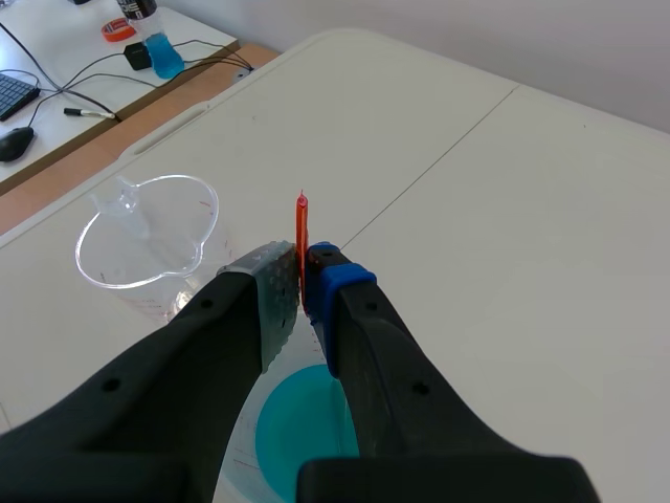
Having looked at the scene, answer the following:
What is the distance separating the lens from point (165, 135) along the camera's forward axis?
472mm

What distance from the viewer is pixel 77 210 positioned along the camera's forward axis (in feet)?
1.323

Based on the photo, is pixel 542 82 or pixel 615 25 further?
pixel 542 82

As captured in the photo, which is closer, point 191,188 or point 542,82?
point 191,188

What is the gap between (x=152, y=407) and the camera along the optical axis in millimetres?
65

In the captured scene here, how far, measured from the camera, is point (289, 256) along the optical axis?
12.2 cm

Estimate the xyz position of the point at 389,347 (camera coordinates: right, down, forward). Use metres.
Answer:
(0.009, 0.018, 0.076)

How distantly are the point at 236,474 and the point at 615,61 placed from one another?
57.7 cm

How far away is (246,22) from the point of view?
3.121 ft

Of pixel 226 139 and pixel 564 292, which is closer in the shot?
pixel 564 292

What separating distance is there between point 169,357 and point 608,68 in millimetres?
596

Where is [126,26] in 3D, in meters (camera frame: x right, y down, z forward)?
(-0.578, -0.599, 1.088)

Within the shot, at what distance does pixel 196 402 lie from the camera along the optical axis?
7.7cm

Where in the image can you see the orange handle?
(302, 224)

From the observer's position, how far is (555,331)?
0.281 m

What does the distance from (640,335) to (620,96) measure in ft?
1.195

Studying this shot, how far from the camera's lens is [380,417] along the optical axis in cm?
6.7

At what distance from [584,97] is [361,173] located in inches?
14.11
